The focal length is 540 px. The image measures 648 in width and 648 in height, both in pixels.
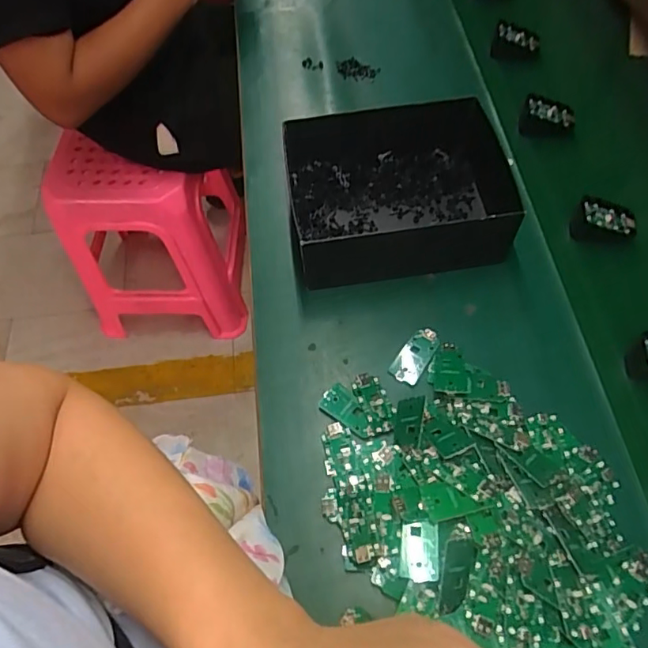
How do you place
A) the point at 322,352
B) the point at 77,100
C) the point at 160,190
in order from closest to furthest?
the point at 322,352, the point at 77,100, the point at 160,190

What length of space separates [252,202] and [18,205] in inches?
50.68

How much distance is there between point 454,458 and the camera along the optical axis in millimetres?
479

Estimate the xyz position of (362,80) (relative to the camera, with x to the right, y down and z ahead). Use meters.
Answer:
(0.057, -0.363, 0.809)

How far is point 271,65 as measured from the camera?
84.0cm

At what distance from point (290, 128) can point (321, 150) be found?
0.048m

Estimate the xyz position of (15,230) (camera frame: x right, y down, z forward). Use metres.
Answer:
(-0.923, -0.280, 1.624)

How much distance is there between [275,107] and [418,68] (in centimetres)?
21.9

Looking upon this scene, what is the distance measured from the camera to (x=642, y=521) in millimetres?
487

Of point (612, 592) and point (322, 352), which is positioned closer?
point (612, 592)

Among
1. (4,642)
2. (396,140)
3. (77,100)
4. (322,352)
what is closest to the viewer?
(4,642)

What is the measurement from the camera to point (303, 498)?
0.509 metres

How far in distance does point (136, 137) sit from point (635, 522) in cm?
94.0

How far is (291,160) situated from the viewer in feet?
2.191

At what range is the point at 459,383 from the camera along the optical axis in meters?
0.542

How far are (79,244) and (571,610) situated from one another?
1094 millimetres

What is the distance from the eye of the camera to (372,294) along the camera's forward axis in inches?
24.57

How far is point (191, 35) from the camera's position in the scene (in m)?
0.893

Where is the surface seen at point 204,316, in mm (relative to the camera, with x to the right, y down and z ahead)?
(-304, -19, 1378)

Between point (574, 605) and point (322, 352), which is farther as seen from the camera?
point (322, 352)

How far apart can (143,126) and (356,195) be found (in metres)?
0.485

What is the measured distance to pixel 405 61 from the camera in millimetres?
808

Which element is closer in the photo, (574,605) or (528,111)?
(574,605)
